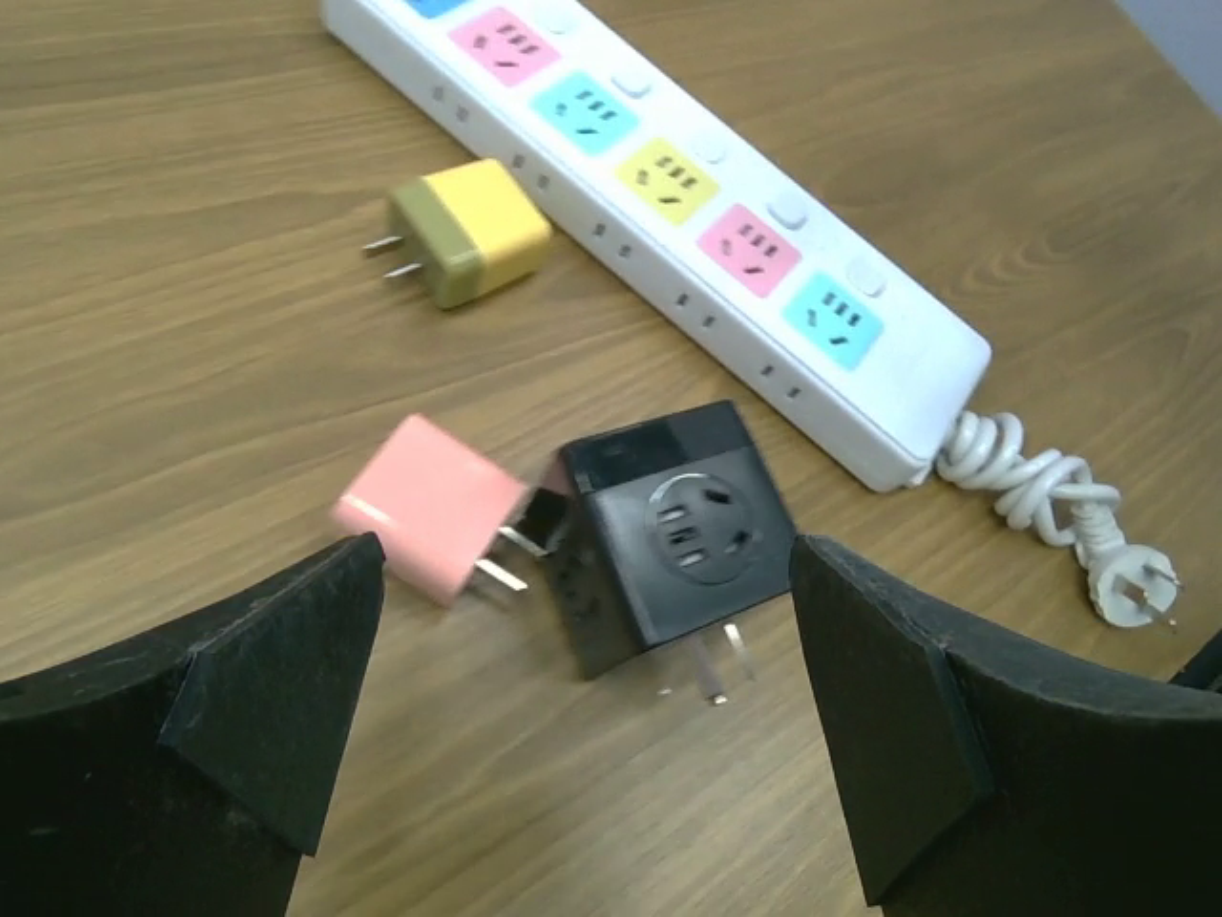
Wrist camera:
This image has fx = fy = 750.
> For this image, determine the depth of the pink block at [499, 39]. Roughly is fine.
0.29 m.
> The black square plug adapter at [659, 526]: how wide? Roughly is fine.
0.08 m.
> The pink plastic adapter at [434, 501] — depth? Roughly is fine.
0.21 m.
